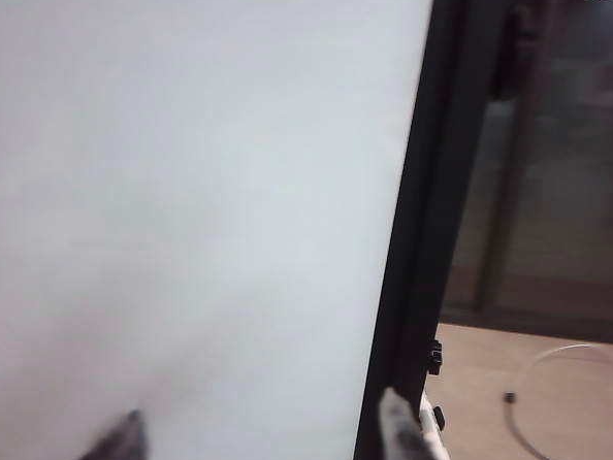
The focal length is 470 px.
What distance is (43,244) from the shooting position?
0.318m

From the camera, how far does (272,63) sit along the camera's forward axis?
0.887ft

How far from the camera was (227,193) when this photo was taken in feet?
0.979

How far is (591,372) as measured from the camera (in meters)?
1.975

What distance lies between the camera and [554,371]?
1.949m

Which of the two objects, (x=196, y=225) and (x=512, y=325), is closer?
(x=196, y=225)

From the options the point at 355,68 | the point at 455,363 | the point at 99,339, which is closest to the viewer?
the point at 355,68

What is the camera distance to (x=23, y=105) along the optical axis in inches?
11.29

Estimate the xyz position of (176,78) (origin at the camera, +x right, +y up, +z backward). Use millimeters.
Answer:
(-76, 88, -276)

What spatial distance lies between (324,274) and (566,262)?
2110 millimetres

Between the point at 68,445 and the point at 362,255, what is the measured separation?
28.8cm

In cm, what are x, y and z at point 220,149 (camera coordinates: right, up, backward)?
(-5.3, 5.0, -28.9)

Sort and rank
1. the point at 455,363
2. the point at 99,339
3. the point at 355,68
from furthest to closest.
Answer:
the point at 455,363 > the point at 99,339 > the point at 355,68

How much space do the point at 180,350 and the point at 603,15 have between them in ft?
6.694

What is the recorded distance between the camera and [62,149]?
0.294m

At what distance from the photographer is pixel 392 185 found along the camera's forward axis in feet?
0.938

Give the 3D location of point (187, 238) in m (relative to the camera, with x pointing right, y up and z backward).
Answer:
(-0.079, -0.006, -0.311)

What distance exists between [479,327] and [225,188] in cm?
213.4

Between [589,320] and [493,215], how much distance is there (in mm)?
726

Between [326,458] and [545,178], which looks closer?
[326,458]

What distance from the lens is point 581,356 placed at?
6.840 feet

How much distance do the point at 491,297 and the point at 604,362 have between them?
0.544 metres

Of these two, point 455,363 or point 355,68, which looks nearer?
point 355,68
